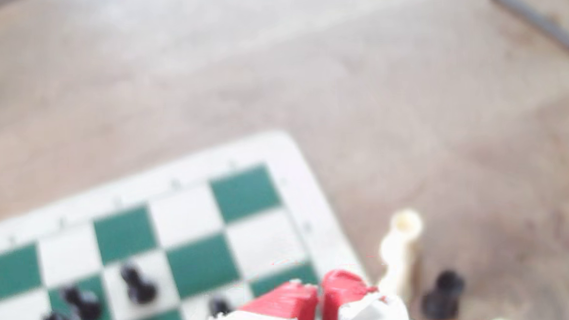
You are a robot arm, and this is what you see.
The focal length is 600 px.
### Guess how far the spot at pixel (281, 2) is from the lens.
399 mm

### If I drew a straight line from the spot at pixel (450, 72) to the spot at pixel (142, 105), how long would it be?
194 mm

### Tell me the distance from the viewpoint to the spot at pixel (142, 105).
361 mm

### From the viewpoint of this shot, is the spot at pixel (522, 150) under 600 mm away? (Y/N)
Y

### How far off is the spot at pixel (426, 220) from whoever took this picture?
303 mm

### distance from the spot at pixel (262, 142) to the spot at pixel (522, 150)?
153 mm

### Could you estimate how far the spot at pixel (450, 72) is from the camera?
356 mm

